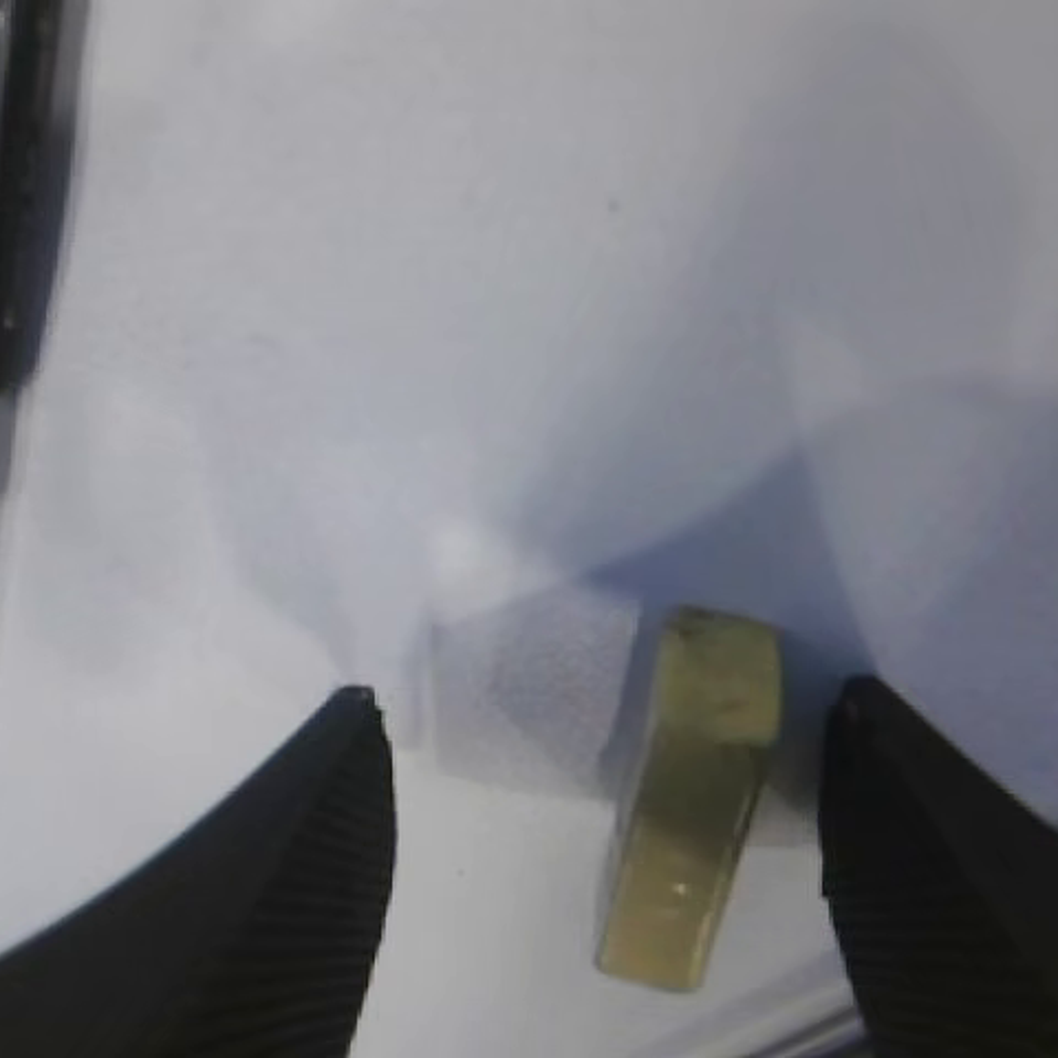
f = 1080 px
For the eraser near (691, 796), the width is 13 millimeters.
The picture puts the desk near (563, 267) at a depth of 106 millimeters.
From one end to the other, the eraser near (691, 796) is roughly 38 millimeters.
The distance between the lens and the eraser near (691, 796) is 102 millimeters.
